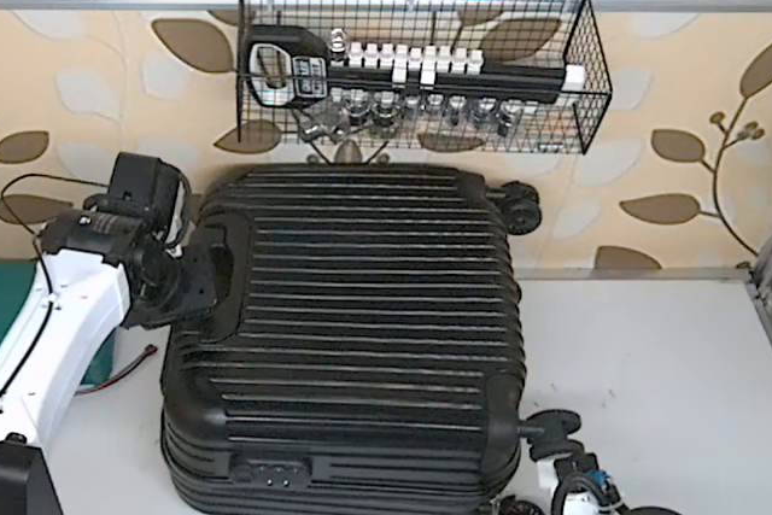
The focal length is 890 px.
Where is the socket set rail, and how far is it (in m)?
(427, 76), 0.828 m
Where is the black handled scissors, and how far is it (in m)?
(279, 76), 0.882 m
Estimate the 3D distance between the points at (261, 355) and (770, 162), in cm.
72.9
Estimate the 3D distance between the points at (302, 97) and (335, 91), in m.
0.04
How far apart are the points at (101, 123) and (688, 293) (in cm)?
80.3
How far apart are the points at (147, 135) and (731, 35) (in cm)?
68.4
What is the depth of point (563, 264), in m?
1.27
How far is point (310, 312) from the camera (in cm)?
91.3
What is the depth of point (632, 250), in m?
1.25
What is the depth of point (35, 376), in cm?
59.0
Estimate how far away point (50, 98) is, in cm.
106.1
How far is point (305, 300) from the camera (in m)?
0.92
